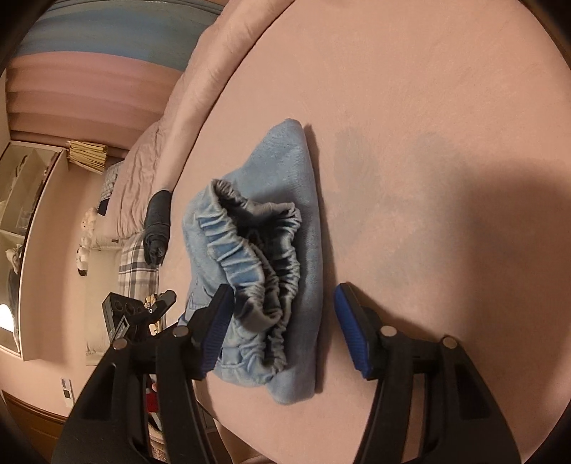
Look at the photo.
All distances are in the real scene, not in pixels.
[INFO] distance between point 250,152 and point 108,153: 1850 millimetres
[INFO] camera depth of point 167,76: 947 millimetres
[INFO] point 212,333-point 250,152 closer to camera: point 212,333
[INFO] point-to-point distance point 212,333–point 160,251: 700 millimetres
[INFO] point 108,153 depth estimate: 1263 millimetres
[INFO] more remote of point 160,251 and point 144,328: point 160,251
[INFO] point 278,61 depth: 216 millimetres
